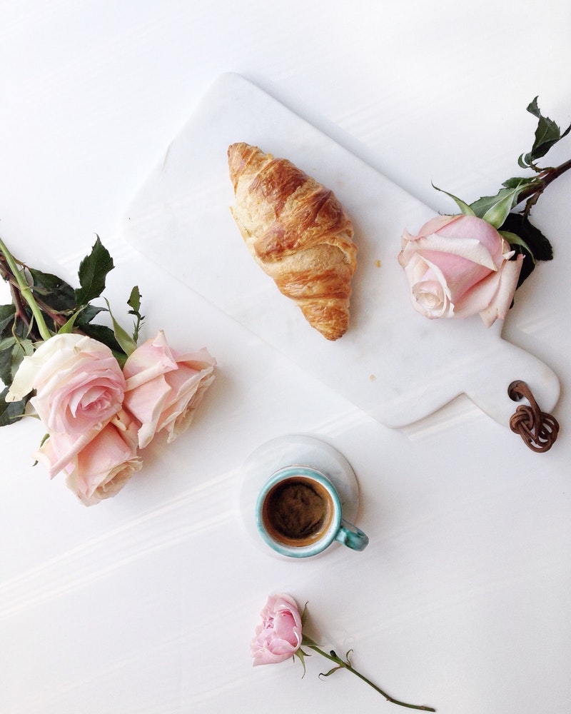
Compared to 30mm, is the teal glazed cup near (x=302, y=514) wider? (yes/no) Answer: yes
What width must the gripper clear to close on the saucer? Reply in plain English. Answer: Looks like 90mm.
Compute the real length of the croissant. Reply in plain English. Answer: Roughly 139mm.
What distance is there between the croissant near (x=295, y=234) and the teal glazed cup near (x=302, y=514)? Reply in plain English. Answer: About 192mm, straight-line.
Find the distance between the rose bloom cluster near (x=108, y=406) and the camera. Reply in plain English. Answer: About 536mm from the camera.
